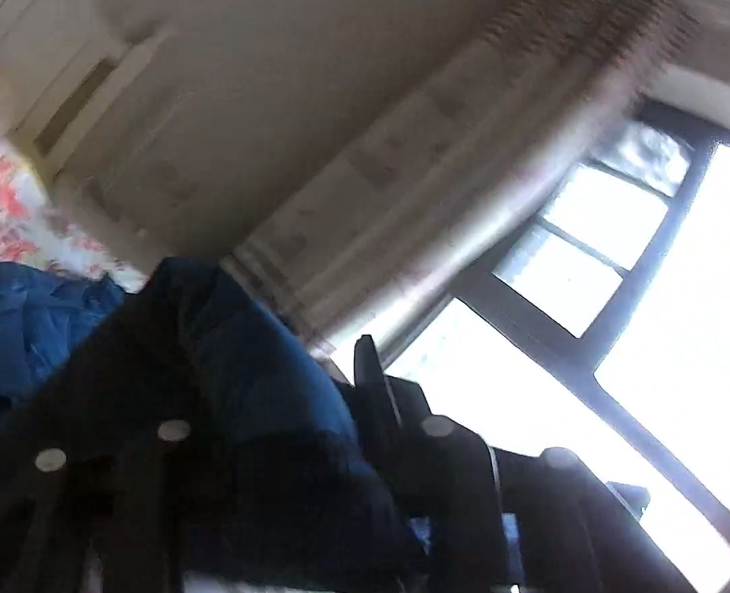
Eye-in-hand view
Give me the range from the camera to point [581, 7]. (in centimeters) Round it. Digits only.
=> 124
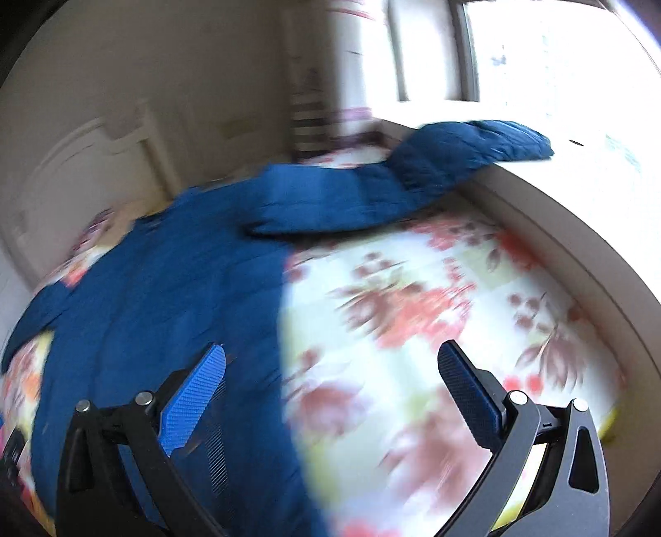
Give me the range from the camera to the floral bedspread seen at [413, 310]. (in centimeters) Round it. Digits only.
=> 21
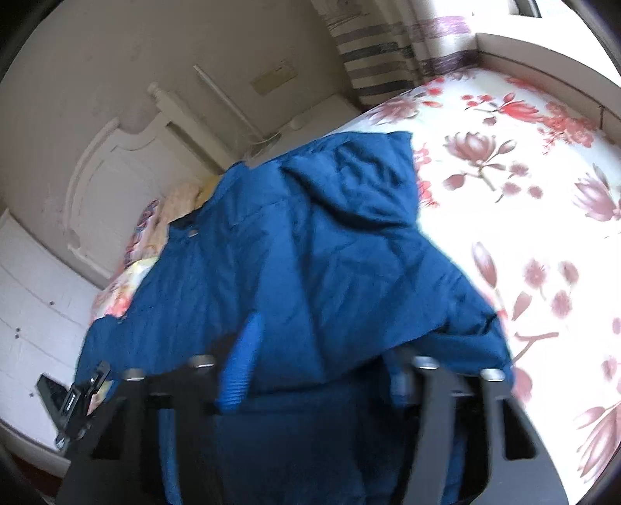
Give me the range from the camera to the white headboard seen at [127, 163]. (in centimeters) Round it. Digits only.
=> 88
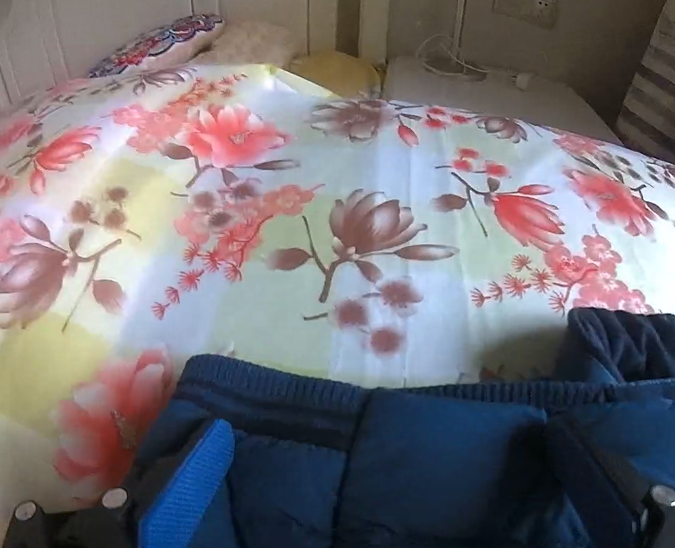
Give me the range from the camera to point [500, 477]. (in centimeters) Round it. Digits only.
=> 9
